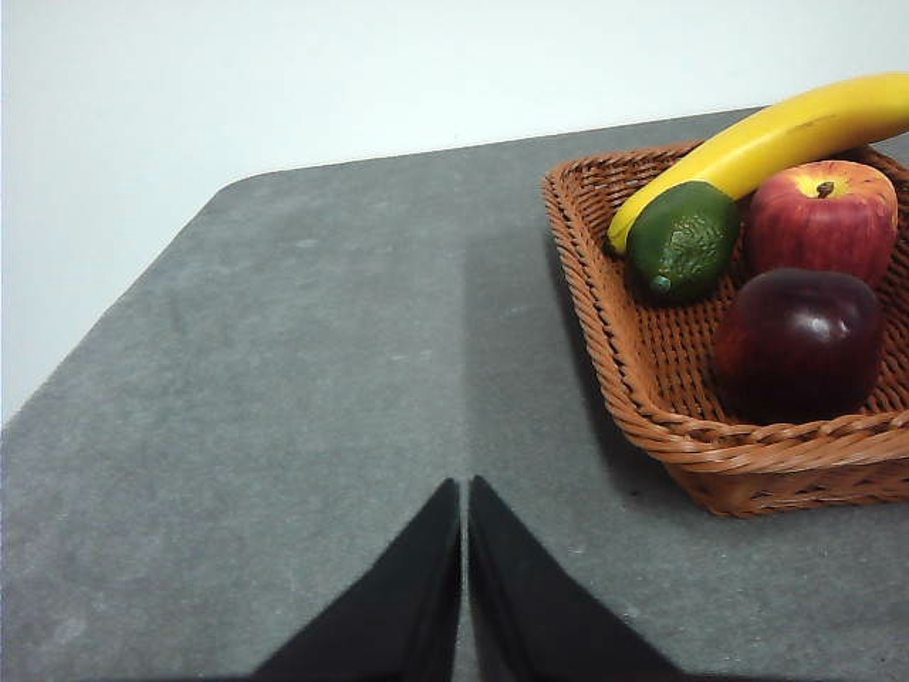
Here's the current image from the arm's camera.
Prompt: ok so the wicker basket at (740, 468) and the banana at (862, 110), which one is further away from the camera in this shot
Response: The banana

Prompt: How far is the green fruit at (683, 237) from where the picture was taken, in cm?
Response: Roughly 33.5 cm

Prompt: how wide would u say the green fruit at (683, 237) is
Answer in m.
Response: Roughly 0.052 m

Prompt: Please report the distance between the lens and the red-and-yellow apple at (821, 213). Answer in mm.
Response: Roughly 301 mm

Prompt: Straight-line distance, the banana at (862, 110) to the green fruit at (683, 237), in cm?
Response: Roughly 13.0 cm

